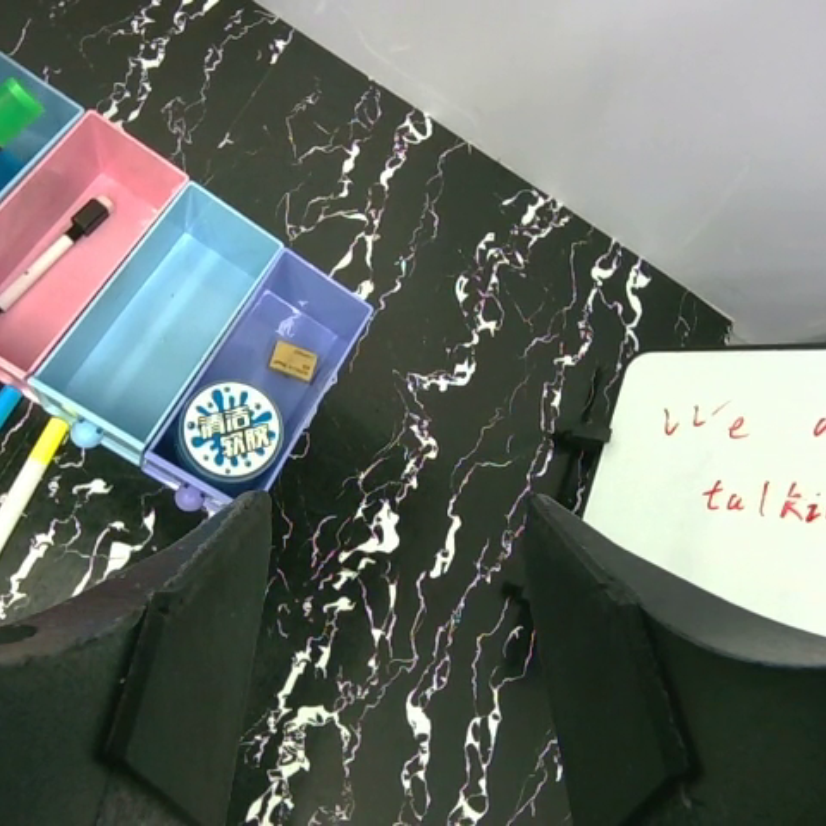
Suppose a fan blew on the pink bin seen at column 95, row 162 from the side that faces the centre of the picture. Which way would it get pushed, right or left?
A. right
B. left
B
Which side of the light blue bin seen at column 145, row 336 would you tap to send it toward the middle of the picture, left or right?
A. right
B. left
B
